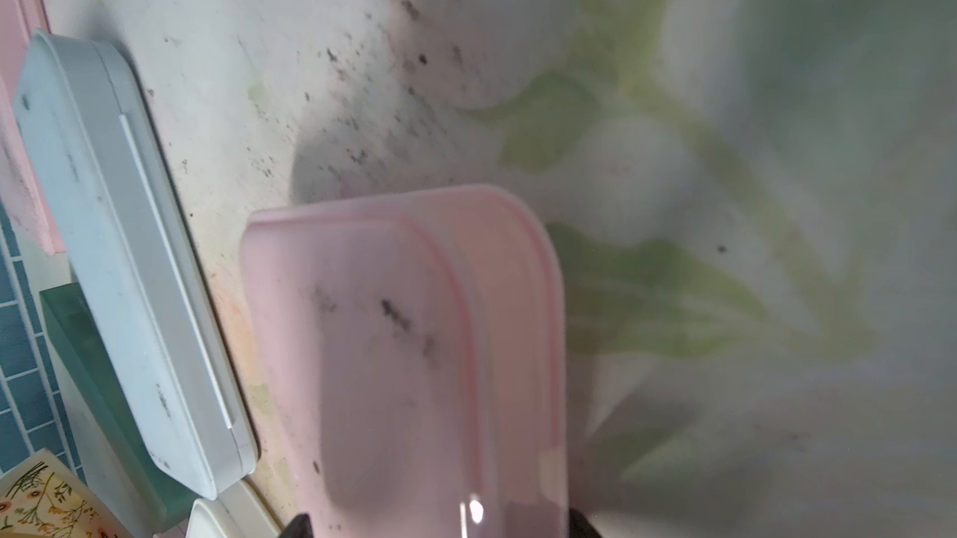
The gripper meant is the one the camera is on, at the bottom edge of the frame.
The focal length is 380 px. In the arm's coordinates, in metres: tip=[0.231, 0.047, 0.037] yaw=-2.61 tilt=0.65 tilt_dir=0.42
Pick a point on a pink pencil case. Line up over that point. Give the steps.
Pink pencil case: pixel (395, 340)
Where the gripper would land: (428, 525)
Offset right in the picture ≈ -0.003 m
Offset up in the picture ≈ 0.050 m
Picture right, in the arm's axes = (cos(yaw), sin(yaw)) = (cos(-2.61), sin(-2.61)) = (-0.862, -0.507)
Picture up, in the arm's axes = (-sin(yaw), cos(yaw)) = (0.507, -0.862)
Move = offset right × picture right + offset up × picture up = -0.003 × (-0.862, -0.507) + 0.050 × (0.507, -0.862) = (0.028, -0.042) m
Target = tip + move = (0.231, 0.047) + (0.028, -0.042) = (0.259, 0.005) m
Distance to move = √(0.028² + (-0.042)²) = 0.050 m
Lined up already (within 0.02 m)? 0.050 ≥ 0.02, so no
